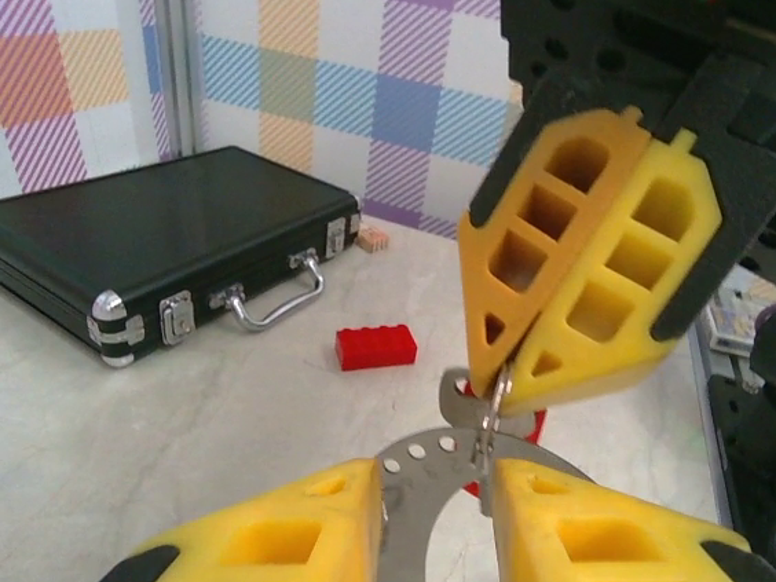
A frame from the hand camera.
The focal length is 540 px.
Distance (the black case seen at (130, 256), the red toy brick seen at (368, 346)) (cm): 20.0
